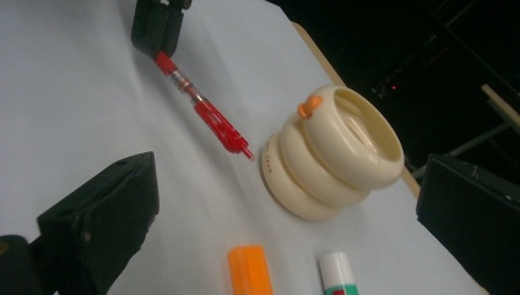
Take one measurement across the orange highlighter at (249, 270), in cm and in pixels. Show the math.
Physical size ~ 2.7 cm
Endpoints: (230, 274), (268, 268)
Apparent size = sqrt((268 - 230)**2 + (274 - 268)**2) = 38 px
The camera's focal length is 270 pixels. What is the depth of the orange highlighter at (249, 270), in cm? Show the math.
Depth = focal length * physical size / apparent size = 270 * 2.7 / 38 = 19.2 cm
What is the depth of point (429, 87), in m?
1.687
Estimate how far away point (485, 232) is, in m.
0.069
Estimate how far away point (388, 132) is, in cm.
25.0
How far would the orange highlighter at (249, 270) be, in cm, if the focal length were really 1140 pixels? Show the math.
Depth = focal length * physical size / apparent size = 1140 * 2.7 / 38 = 81.0 cm
